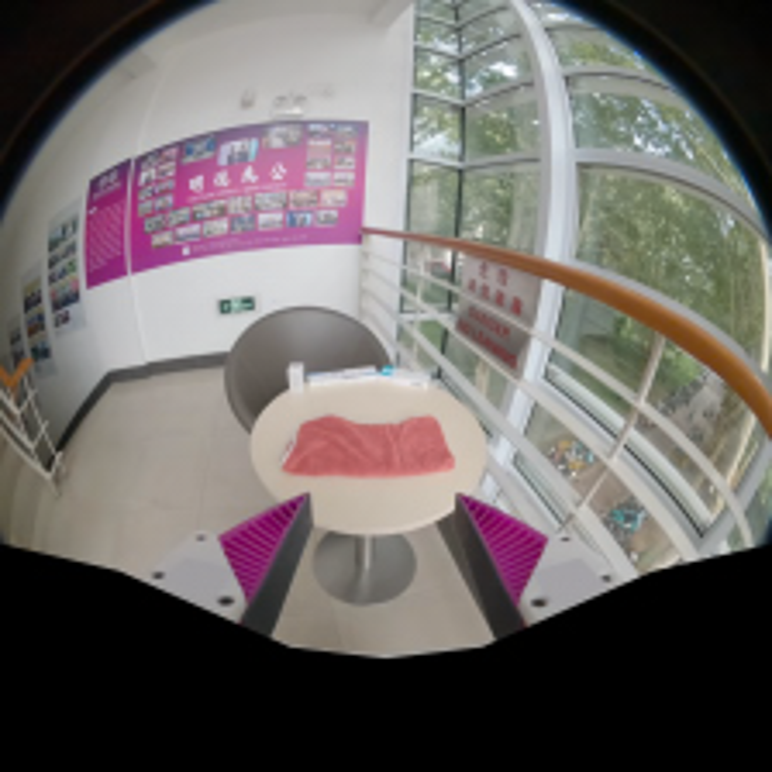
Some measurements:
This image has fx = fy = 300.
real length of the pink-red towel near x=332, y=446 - 35.8 centimetres
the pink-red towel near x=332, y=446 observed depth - 66.7 centimetres
